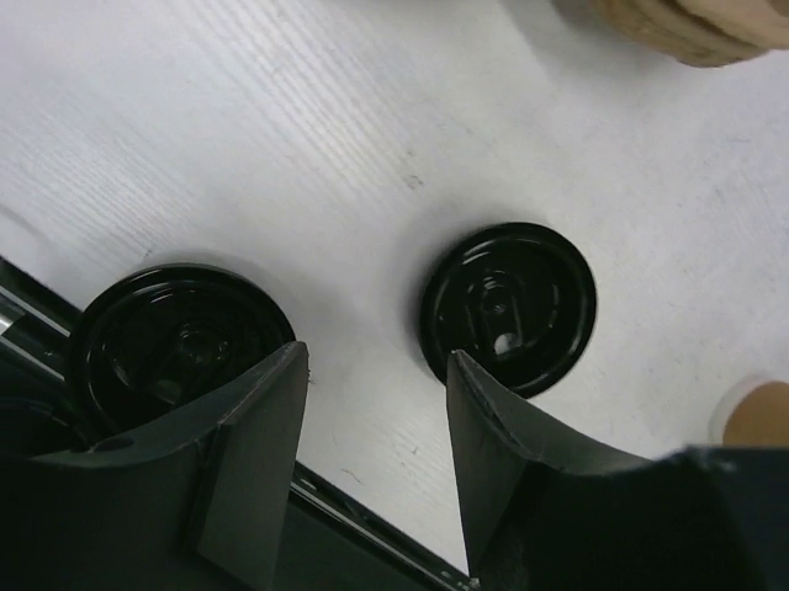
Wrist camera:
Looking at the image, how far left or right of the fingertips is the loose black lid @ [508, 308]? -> 63 mm to the right
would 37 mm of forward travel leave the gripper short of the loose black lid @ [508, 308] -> yep
